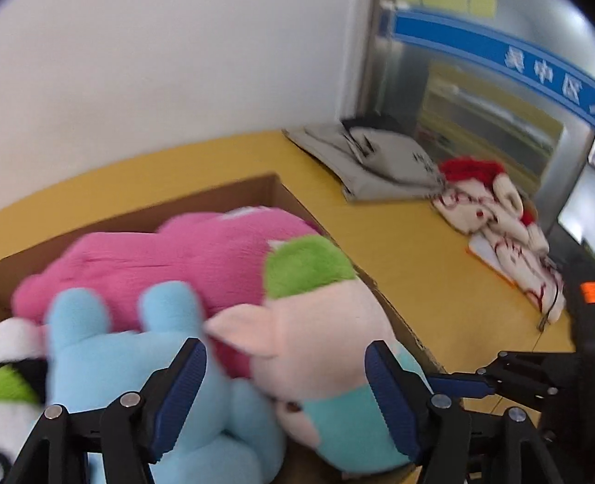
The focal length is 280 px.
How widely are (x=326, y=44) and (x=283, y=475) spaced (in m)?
0.887

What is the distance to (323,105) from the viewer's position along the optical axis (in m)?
0.782

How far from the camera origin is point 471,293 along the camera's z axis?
0.355 m

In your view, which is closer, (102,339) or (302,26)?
(102,339)

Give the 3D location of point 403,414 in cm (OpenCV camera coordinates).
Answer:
(3.2, 5.0, 6.8)

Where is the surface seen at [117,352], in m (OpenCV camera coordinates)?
(-0.096, 0.057, 0.121)

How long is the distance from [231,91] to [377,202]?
1.458 feet

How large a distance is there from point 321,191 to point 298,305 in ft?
1.261

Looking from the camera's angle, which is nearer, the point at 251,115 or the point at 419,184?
the point at 419,184

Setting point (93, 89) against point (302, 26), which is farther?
point (302, 26)

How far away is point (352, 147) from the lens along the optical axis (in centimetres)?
56.1

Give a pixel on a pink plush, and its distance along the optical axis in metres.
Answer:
(189,257), 0.213 metres

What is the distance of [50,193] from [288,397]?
0.671m

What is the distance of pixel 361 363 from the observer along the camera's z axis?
0.143m

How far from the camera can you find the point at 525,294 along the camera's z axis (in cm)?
36.1

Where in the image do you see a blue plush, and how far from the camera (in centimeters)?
[134, 363], 12.2 centimeters

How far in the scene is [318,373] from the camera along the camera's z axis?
143 mm

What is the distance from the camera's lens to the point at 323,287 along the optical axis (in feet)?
0.505

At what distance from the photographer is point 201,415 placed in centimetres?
13.1
